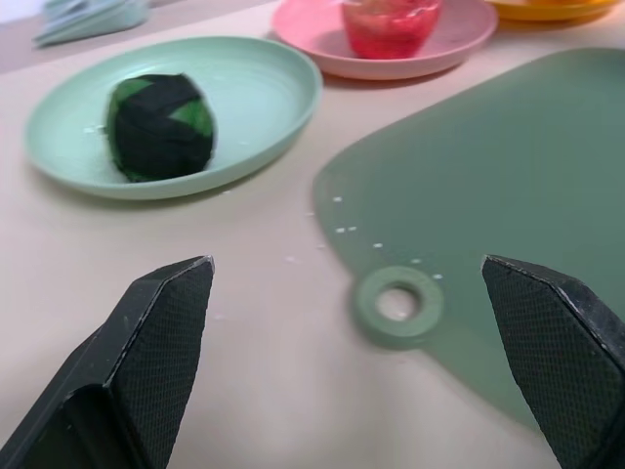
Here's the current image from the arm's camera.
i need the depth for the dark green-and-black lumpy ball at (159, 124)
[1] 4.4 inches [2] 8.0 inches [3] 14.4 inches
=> 2
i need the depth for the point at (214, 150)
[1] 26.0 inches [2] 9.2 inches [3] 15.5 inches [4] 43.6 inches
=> 2
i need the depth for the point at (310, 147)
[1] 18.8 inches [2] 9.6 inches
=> 2
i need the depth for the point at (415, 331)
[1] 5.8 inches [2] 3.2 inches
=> 1
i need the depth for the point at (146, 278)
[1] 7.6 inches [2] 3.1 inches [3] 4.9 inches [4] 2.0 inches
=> 2
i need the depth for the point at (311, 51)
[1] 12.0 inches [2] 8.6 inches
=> 1
